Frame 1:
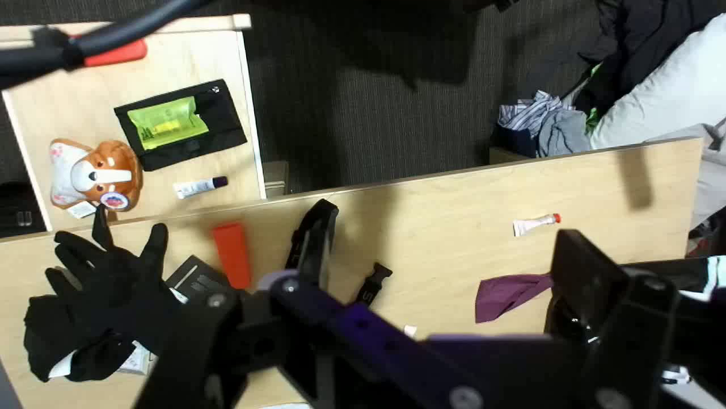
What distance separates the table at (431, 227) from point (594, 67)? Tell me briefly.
Close to 1123 millimetres.
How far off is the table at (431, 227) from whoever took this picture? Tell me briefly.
Roughly 707 millimetres.
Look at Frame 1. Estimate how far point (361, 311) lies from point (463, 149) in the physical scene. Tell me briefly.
Around 1462 millimetres.
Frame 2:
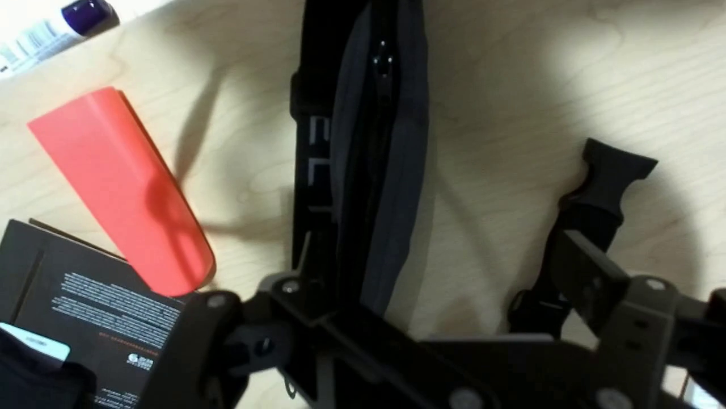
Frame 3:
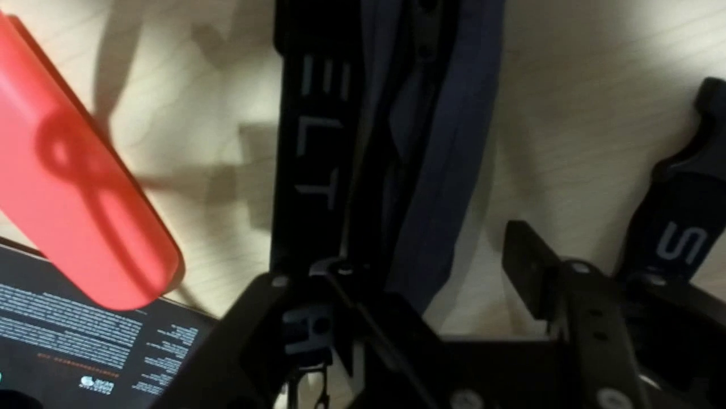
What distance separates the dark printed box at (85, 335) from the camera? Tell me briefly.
It's roughly 183 millimetres from the lens.
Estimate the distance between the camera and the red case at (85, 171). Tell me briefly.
Roughly 147 millimetres.
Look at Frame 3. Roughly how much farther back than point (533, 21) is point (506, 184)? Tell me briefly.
Roughly 25 millimetres.
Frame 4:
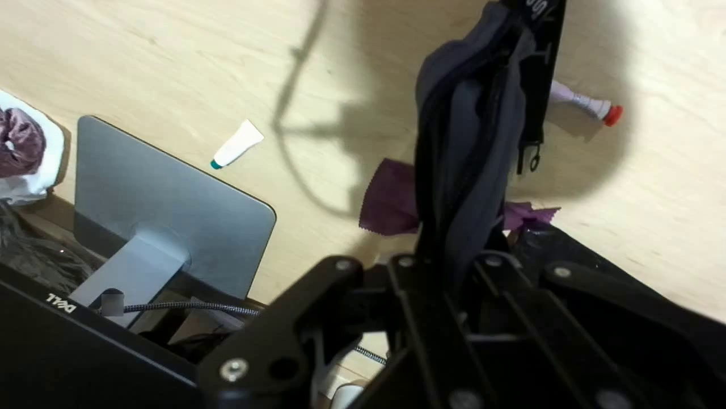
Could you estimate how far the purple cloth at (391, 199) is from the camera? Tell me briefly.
Its depth is about 422 millimetres.
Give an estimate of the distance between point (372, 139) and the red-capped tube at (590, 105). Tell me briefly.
Around 186 millimetres.
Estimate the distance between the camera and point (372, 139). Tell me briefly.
Its depth is about 401 millimetres.
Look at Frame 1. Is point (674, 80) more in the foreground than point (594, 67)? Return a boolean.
true
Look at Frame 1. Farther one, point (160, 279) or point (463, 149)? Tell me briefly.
It's point (463, 149).
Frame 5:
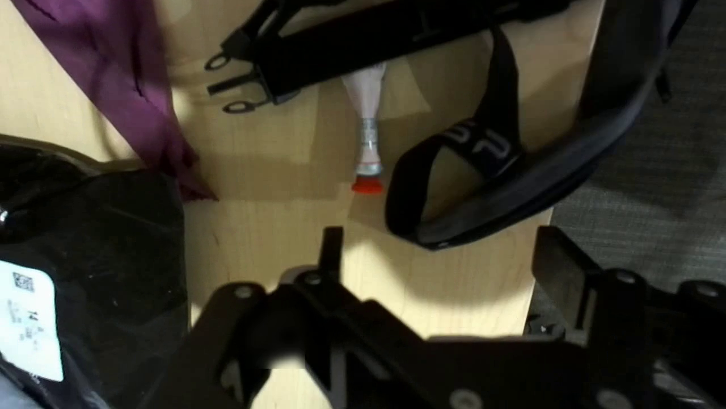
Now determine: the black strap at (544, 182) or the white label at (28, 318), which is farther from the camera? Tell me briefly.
The white label.
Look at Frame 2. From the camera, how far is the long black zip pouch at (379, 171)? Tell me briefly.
About 189 millimetres from the camera.
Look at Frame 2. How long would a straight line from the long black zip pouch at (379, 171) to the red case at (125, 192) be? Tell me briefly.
Estimated: 126 millimetres.
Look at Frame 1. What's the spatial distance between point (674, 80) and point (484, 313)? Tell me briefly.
Roughly 925 millimetres in a straight line.
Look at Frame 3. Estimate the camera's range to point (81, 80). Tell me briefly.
The camera is 147 millimetres from point (81, 80).
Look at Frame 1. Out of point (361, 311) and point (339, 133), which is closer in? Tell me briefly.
Point (361, 311), it seems.
